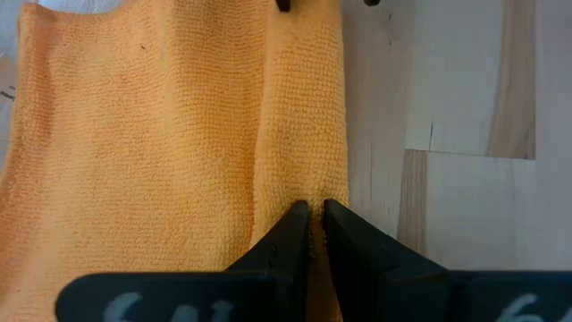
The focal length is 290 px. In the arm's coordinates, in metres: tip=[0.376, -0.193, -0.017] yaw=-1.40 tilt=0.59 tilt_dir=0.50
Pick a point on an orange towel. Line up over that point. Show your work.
Orange towel: pixel (177, 134)
Going straight down, the gripper lands at: (317, 215)
Error right in the image ≈ -0.059 m
Error up in the image ≈ 0.035 m
Image right, in the arm's axes = (cos(yaw), sin(yaw)) = (cos(-1.40), sin(-1.40)) = (0.170, -0.985)
Image up, in the arm's axes = (-sin(yaw), cos(yaw)) = (0.985, 0.170)
Move = error right · image right + error up · image up = -0.059 · (0.170, -0.985) + 0.035 · (0.985, 0.170) = (0.024, 0.064) m
New position = tip + move = (0.376, -0.193) + (0.024, 0.064) = (0.400, -0.129) m
Distance to move = √(0.024² + 0.064²) = 0.068 m
Lined up before the move (within 0.02 m)? 0.068 ≥ 0.02, so no
